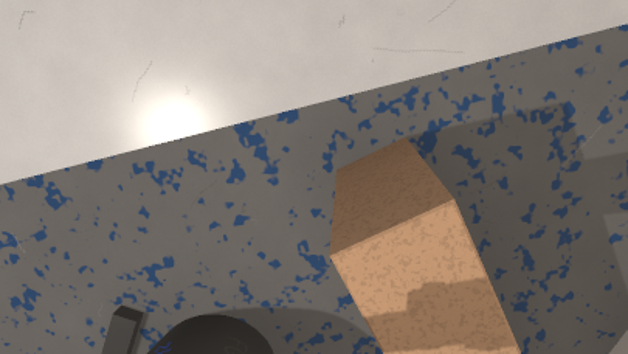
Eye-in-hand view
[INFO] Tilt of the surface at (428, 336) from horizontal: 0 degrees
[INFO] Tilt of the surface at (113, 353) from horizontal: 0 degrees
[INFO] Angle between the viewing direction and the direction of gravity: 15 degrees
